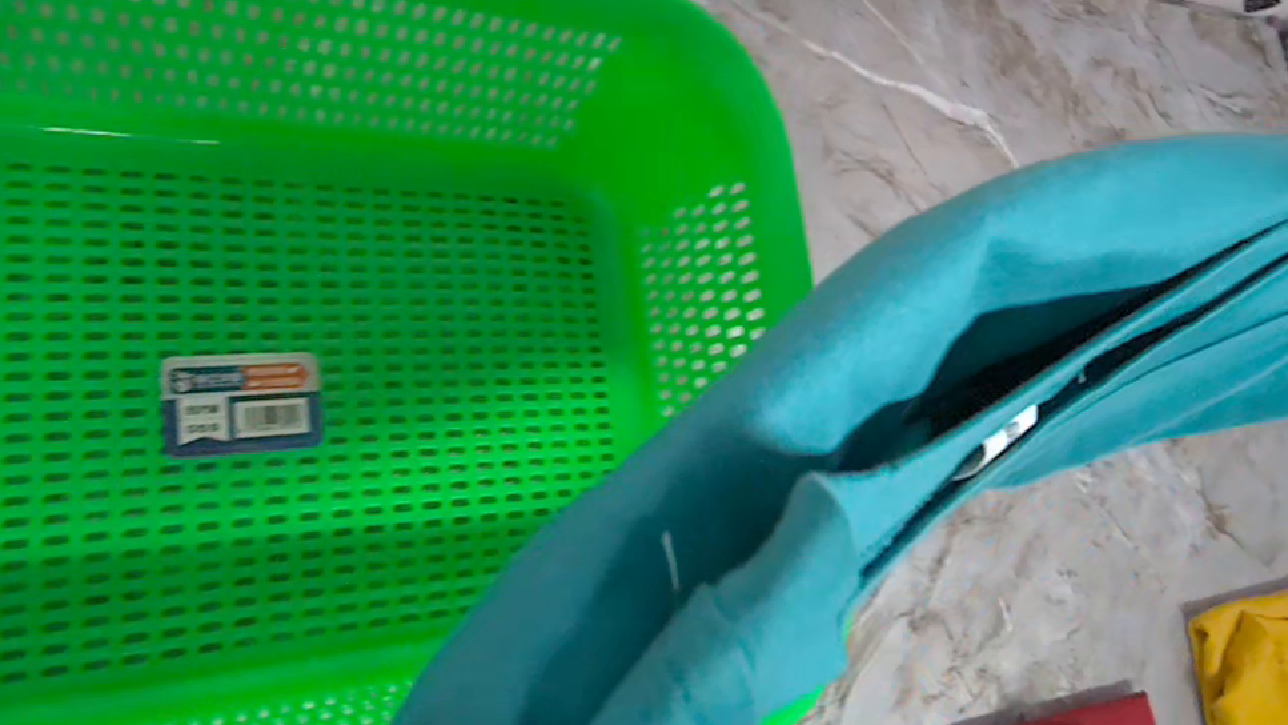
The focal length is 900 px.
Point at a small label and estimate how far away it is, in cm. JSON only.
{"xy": [239, 401], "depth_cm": 33.2}
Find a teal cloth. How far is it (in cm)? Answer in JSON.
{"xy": [1118, 291], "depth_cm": 15.1}
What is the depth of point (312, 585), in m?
0.330
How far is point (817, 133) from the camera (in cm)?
50.6
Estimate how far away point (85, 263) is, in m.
0.319
